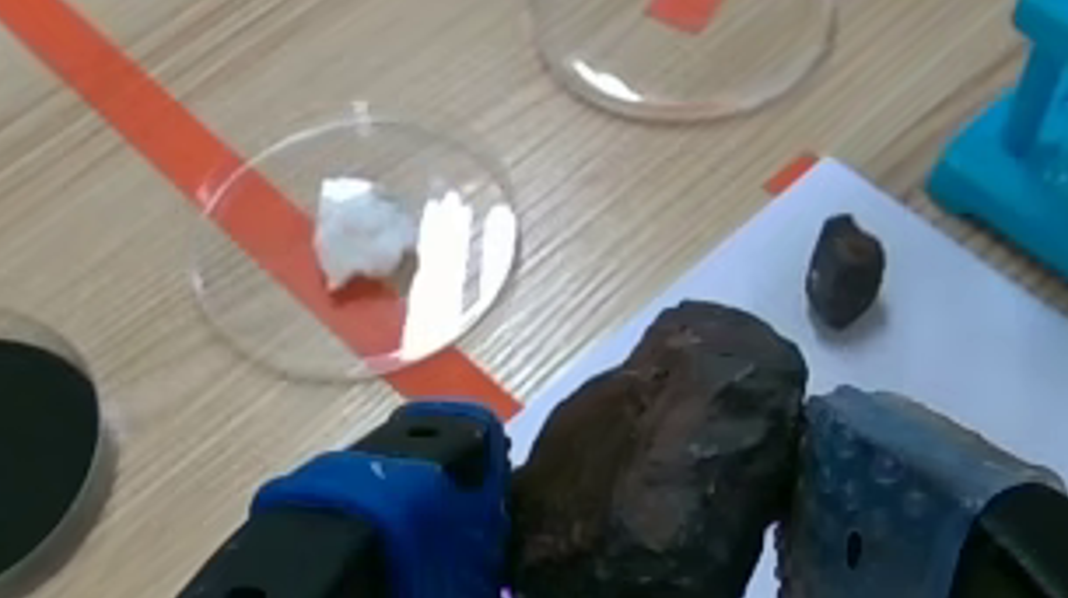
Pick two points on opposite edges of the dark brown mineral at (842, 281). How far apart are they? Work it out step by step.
Physical span ≈ 2.6 cm
Endpoints: (828, 326), (861, 227)
Span in the image = √((861 − 828)² + (326 − 227)²) = 104 px
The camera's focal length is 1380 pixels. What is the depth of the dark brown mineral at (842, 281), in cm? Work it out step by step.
Depth = focal length × physical span / span in the image = 1380 × 2.6 / 104 = 34.5 cm
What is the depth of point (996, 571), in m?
0.108
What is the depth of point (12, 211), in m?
0.389
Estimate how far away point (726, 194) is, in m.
0.376
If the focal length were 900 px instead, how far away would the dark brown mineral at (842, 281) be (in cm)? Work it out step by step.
Depth = focal length × physical span / span in the image = 900 × 2.6 / 104 = 22.5 cm
